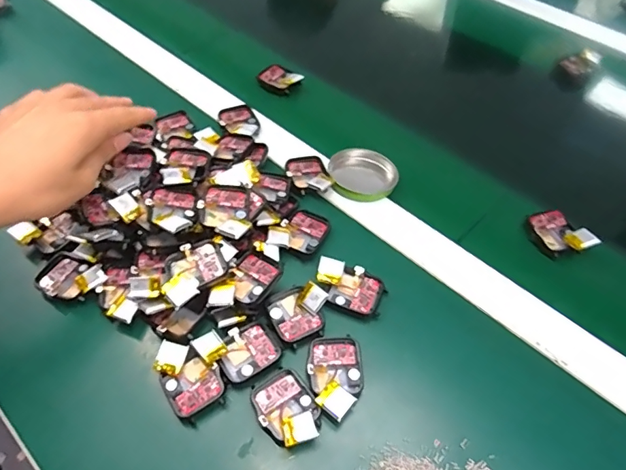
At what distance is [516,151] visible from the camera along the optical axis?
1.297m

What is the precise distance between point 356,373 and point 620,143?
1.074 meters

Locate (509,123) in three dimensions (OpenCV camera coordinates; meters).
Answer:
(0.537, -0.302, 1.284)

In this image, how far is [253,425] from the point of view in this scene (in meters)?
0.317

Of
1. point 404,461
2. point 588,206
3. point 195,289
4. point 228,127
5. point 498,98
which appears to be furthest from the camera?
point 498,98

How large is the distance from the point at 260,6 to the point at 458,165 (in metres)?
1.093

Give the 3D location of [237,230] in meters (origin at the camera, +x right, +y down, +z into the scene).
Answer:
(-0.055, -0.003, 0.347)

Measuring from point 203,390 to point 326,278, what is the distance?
12.3 cm

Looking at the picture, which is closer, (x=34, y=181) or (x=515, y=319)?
(x=34, y=181)

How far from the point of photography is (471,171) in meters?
0.480

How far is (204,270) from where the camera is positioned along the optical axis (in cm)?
34.9

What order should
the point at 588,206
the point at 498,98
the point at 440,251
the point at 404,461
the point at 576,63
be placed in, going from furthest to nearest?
the point at 498,98, the point at 588,206, the point at 576,63, the point at 440,251, the point at 404,461

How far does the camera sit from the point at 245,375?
0.328 metres

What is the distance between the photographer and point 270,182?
1.406ft

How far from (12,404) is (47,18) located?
501 mm

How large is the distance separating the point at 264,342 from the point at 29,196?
0.184 m

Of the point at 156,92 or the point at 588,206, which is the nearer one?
the point at 156,92

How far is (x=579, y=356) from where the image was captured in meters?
0.344

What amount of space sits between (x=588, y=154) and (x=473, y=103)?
1.136 feet

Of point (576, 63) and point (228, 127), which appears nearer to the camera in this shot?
point (228, 127)

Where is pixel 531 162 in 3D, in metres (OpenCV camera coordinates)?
(0.590, -0.195, 1.268)

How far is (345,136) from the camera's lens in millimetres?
576

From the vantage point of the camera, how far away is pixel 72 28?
23.86 inches
